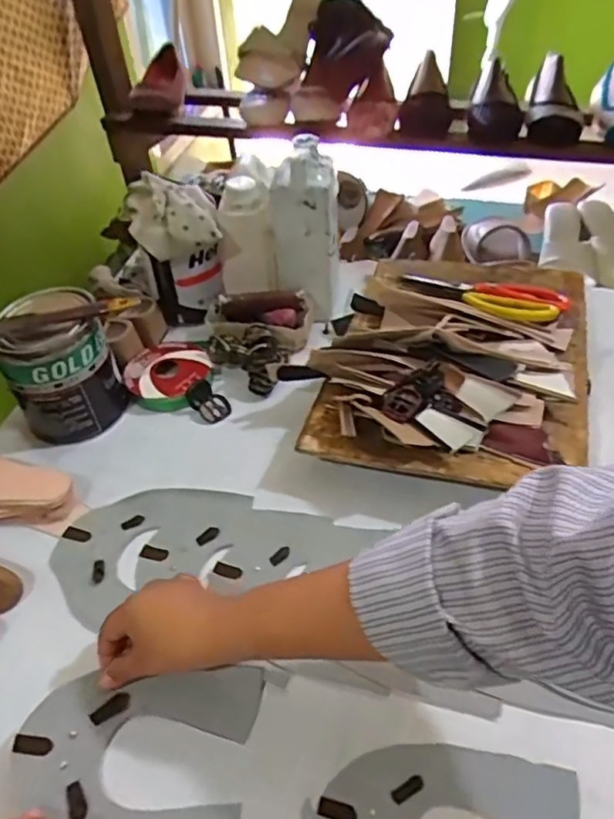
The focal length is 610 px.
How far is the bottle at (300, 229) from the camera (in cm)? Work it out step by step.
Opposite edges: (312, 136), (315, 321)
Actual size ≈ 22.0 cm
Size in the image = √((315 - 312)² + (321 - 136)²) = 185 px
Distance from the camera = focal length × actual size / size in the image = 610 × 22.0 / 185 = 72.5 cm
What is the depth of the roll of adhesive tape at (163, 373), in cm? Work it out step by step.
Opposite edges: (123, 376), (212, 376)
Actual size ≈ 10.2 cm
Size in the image = 212 - 123 = 89 px
Distance from the camera = focal length × actual size / size in the image = 610 × 10.2 / 89 = 69.9 cm
